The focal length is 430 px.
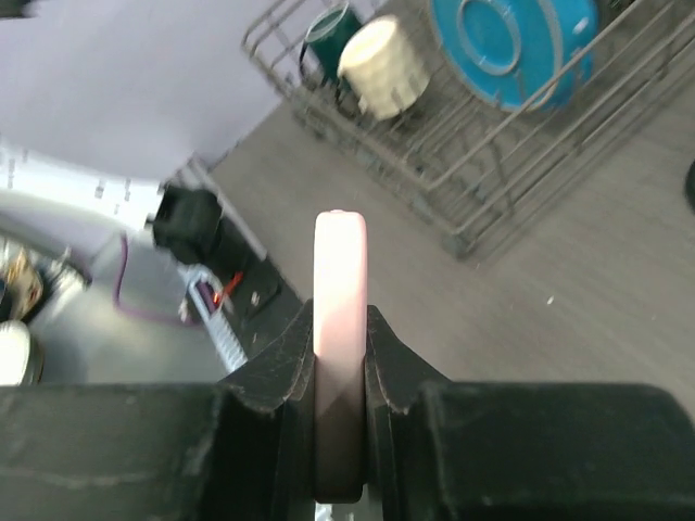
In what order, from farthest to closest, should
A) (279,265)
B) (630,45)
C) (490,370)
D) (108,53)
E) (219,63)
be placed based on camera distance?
(219,63)
(108,53)
(279,265)
(630,45)
(490,370)

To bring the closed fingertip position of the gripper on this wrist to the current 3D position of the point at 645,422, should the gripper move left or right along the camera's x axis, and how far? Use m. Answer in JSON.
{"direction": "right", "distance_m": 0.025}

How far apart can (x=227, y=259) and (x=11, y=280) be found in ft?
2.06

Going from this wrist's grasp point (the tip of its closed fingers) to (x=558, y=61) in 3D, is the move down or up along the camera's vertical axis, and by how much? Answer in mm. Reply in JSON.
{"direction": "up", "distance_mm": 183}

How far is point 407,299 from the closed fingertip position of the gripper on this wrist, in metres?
0.33

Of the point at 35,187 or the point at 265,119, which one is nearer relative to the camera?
the point at 35,187

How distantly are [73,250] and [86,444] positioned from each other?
0.91 m

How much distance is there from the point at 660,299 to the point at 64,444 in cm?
43.6

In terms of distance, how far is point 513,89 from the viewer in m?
0.43

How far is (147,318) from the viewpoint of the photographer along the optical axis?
25.98 inches

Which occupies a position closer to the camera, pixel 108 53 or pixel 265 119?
pixel 108 53

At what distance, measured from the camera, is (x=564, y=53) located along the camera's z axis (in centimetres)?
34.4

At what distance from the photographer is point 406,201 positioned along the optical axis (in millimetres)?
531

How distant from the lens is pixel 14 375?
0.68 meters

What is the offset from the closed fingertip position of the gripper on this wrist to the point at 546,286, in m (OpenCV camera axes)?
(0.193, 0.007, 0.259)

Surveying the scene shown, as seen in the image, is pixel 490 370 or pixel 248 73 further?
pixel 248 73

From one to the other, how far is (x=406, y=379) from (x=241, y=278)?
1.760ft

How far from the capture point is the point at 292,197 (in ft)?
2.07

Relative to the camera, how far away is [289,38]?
77.4 cm

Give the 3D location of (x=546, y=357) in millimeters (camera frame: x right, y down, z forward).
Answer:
(177, 88, 380)

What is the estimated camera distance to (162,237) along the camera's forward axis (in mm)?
491

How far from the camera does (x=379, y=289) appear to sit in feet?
1.61

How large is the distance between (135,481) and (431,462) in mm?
25

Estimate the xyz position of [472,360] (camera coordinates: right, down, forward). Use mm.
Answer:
(119, 97, 408)

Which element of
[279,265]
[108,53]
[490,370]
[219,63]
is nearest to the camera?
[490,370]

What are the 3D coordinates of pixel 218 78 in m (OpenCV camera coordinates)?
(-0.232, -0.323, 0.751)
